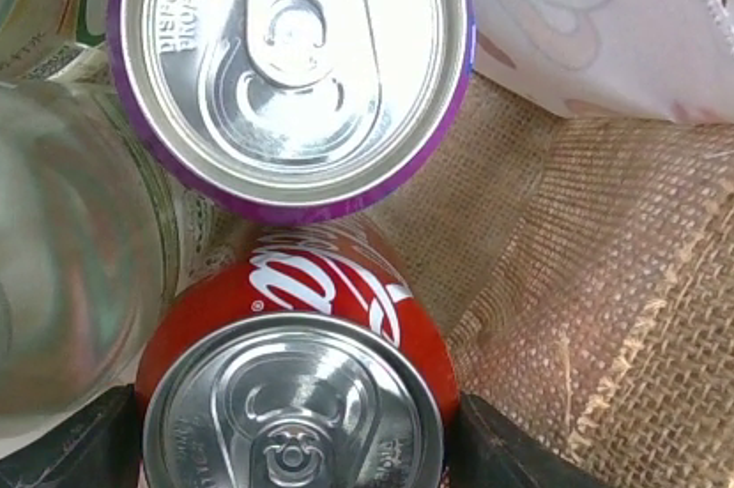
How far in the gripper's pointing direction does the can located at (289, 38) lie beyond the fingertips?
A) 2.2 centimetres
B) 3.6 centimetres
A
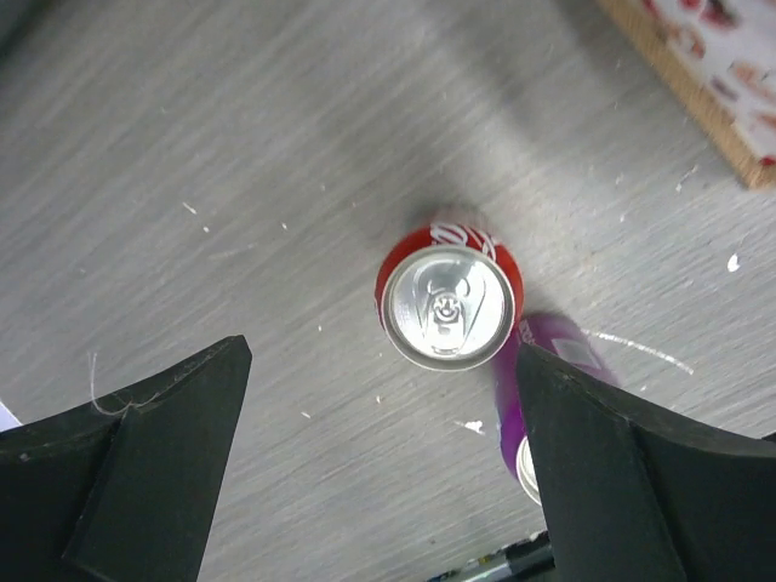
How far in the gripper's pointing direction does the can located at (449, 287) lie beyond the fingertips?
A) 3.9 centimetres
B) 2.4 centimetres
A
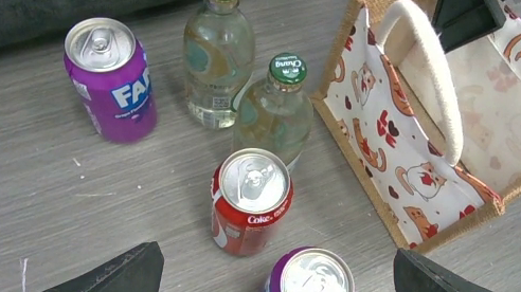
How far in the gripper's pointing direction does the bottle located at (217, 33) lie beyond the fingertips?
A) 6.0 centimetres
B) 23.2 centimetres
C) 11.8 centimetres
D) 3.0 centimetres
B
